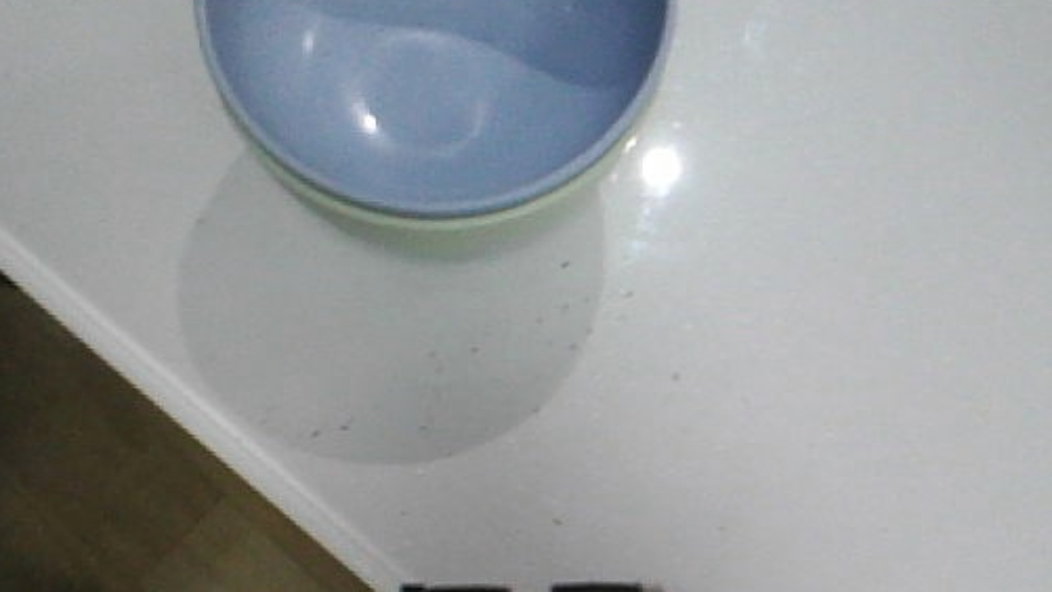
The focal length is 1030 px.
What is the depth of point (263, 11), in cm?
31.8
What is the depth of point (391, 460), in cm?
32.1
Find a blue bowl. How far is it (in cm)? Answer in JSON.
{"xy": [427, 61], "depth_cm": 34.8}
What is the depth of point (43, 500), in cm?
112.1
